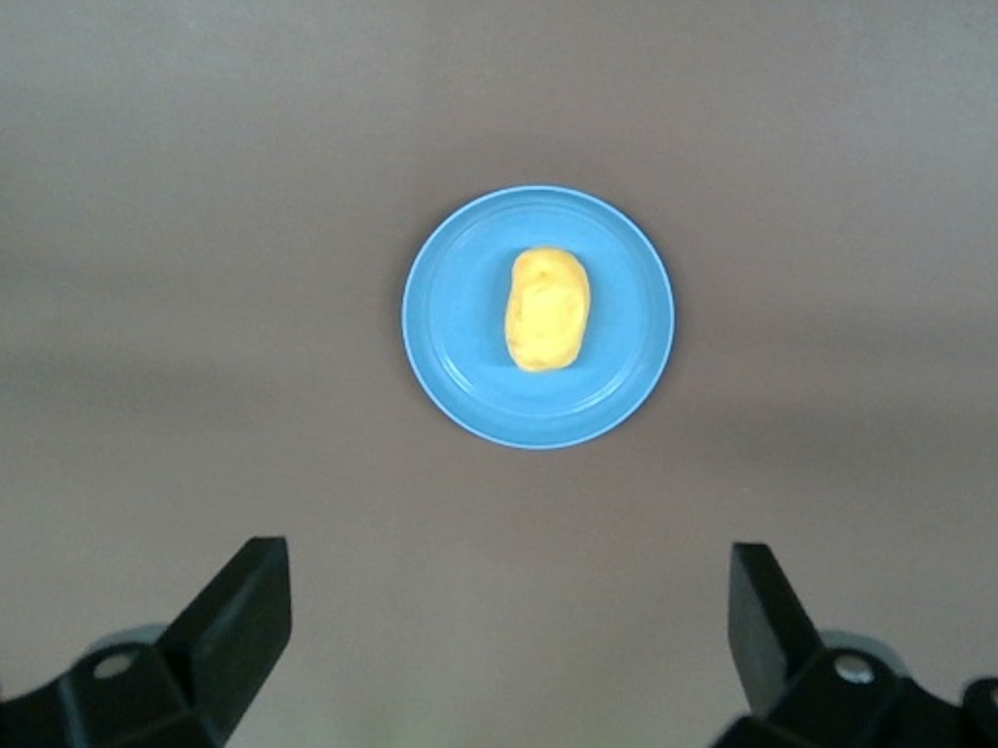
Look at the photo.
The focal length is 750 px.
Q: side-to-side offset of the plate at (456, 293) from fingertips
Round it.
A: left: 7 centimeters
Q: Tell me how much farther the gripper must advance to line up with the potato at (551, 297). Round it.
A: approximately 36 centimeters
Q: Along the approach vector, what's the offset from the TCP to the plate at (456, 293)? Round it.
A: approximately 40 centimeters
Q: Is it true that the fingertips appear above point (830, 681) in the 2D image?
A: yes
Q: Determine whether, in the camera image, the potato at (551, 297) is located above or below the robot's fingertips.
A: above
